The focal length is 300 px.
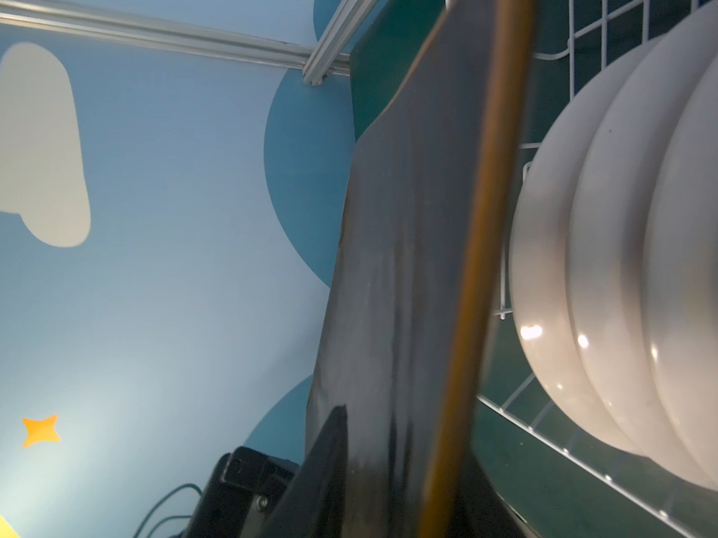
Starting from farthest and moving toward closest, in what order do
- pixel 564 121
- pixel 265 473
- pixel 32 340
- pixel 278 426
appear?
pixel 278 426, pixel 32 340, pixel 265 473, pixel 564 121

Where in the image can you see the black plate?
(393, 279)

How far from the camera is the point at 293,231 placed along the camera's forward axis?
28.91 inches

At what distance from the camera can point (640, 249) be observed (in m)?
0.092

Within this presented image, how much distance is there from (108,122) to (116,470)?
24.82 inches

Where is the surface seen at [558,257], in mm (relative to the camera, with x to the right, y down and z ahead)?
(79, -4, 113)

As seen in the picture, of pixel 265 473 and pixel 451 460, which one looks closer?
pixel 451 460

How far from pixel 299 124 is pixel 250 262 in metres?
0.323

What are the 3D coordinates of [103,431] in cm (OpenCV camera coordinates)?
(-48.6, 28.9, 64.8)

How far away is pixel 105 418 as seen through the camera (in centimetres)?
64.6

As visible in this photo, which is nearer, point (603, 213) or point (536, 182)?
point (603, 213)

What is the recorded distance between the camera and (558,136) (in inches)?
4.58

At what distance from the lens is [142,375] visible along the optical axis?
2.159 ft

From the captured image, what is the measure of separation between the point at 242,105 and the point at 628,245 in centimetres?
73.3

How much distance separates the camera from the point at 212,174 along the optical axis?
2.137 ft

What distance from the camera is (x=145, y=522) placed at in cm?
70.2

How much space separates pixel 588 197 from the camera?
0.335 ft

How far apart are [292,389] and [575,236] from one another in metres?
0.778
